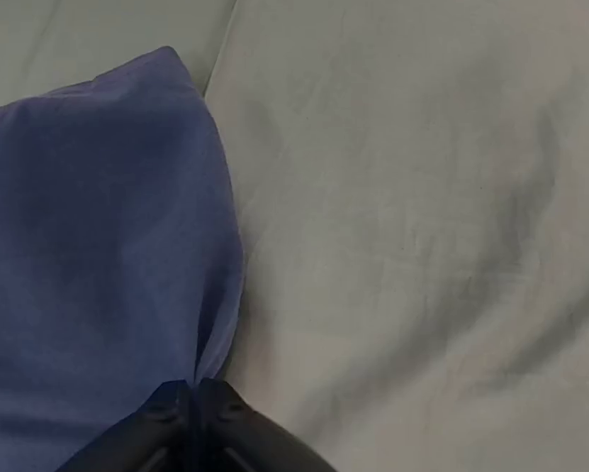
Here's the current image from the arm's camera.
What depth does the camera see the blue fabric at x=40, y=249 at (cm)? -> 11.5 centimeters.
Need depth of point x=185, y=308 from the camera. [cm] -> Close to 11.8 centimeters.
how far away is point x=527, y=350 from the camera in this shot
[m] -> It's 0.145 meters away.
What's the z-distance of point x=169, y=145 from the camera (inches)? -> Around 5.2 inches.
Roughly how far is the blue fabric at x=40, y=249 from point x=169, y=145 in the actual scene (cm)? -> Around 5.8 centimeters, point to point.
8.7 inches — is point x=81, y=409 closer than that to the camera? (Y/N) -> Y
